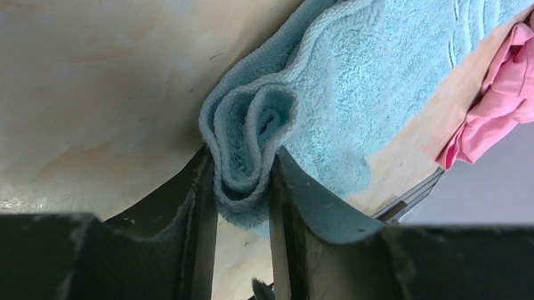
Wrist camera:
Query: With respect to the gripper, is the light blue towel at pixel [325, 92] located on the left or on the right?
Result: right
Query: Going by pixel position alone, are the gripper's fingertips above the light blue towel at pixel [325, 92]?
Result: no
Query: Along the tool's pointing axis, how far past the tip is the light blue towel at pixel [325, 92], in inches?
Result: roughly 0.9 in
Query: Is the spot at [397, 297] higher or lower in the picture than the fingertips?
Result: lower
